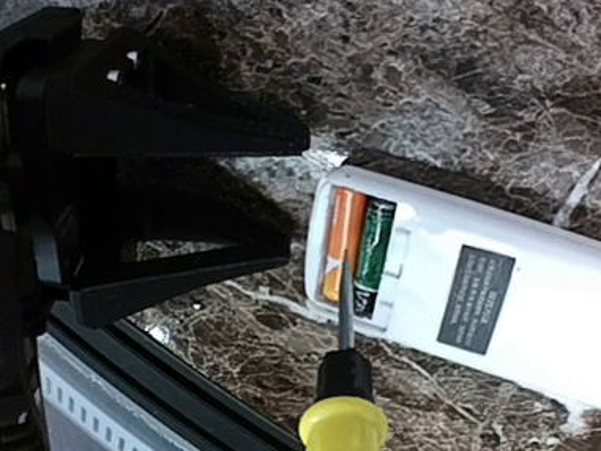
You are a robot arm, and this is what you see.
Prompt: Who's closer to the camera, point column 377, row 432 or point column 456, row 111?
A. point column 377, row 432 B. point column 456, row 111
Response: A. point column 377, row 432

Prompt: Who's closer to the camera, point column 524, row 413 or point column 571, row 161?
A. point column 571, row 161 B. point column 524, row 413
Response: A. point column 571, row 161

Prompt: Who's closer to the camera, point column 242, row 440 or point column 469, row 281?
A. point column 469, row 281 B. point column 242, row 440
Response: A. point column 469, row 281

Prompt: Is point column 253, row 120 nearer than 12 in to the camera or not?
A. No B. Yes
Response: B. Yes

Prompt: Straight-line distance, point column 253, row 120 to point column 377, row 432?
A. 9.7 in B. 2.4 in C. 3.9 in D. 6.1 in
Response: C. 3.9 in

